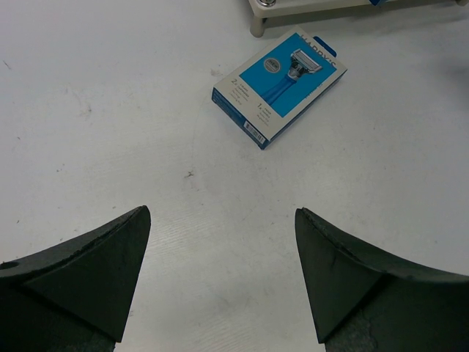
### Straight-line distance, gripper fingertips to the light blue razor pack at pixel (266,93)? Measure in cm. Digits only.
30.4

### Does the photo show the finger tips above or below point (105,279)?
above

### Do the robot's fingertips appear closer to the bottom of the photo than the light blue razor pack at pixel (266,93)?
yes

